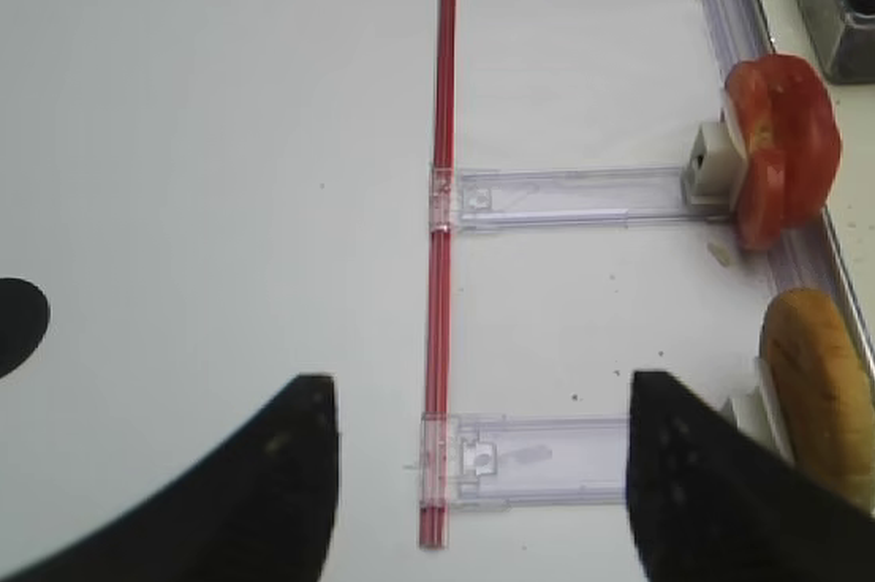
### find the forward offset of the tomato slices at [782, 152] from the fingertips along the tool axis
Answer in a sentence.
The fingertips would come level with the tomato slices at [782, 152] after a forward move of 23.1 cm.

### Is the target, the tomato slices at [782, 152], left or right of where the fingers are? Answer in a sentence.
Relative to the end effector, the tomato slices at [782, 152] falls on the right.

